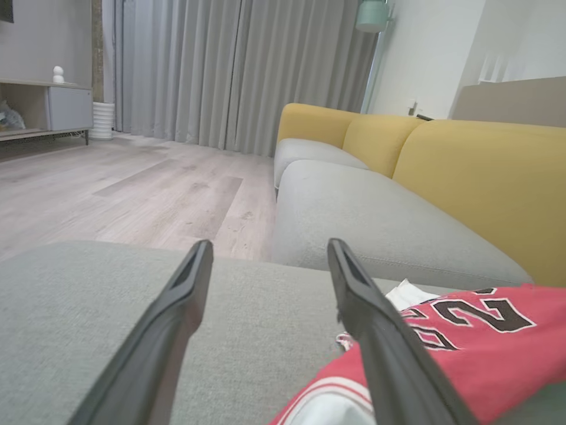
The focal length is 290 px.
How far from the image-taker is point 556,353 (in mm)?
222

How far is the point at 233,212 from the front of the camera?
63.41 inches

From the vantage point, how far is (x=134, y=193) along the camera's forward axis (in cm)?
159.4

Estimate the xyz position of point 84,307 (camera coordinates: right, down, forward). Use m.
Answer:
(-0.191, 0.091, 0.260)

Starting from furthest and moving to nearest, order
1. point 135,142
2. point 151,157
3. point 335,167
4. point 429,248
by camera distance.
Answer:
point 135,142 → point 151,157 → point 335,167 → point 429,248

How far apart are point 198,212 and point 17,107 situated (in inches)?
67.73

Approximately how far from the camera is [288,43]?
327.3 cm

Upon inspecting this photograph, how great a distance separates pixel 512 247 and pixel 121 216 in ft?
4.770

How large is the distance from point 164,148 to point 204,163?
67.0cm

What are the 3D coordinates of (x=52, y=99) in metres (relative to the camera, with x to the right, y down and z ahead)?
(-1.658, -0.819, 1.982)

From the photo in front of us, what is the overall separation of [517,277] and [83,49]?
11.612 feet

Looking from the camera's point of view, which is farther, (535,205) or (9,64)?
(9,64)

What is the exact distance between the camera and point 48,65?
2273 mm

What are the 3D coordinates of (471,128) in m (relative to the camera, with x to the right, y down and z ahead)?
(0.711, -0.315, 1.119)

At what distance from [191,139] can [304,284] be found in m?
3.518

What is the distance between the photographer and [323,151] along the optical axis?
79.94 inches

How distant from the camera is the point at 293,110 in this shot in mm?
2759

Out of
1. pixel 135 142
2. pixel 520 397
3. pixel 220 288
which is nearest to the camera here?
pixel 520 397

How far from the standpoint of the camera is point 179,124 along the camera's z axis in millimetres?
3473

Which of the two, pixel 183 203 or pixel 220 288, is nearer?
pixel 220 288

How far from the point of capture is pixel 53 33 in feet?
7.448

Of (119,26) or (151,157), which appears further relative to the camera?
(119,26)

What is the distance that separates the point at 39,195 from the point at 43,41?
169.1 centimetres
